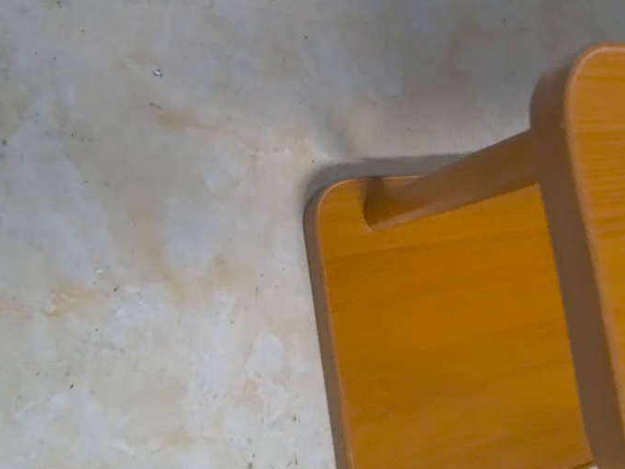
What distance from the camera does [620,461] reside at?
0.401 feet

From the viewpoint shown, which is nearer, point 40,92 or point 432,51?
point 40,92

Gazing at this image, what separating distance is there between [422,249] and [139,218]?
0.388ft

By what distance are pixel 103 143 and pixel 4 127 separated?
1.26 inches

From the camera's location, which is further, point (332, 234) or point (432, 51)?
point (432, 51)

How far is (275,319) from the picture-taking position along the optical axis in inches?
9.78

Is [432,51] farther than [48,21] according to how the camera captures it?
Yes

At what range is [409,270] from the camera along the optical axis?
0.27 meters

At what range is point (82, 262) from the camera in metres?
0.22

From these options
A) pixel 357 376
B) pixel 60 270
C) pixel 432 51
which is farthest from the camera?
pixel 432 51

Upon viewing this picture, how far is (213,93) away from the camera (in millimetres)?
250

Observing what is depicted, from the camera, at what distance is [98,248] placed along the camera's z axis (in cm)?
22.7

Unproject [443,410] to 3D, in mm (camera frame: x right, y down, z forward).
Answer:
(56, 69, 264)

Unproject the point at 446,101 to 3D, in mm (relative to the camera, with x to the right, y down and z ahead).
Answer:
(65, -61, 297)

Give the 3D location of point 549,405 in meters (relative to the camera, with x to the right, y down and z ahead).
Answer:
(0.110, 0.073, 0.286)

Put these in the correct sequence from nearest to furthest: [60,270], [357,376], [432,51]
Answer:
1. [60,270]
2. [357,376]
3. [432,51]

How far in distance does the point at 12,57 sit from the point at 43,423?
11.8 centimetres

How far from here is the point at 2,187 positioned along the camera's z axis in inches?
8.57

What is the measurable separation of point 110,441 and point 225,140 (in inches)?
4.32

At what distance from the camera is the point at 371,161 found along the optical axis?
27.6cm

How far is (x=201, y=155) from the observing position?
24.6 centimetres

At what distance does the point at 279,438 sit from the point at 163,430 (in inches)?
1.69

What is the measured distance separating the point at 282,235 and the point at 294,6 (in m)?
0.10
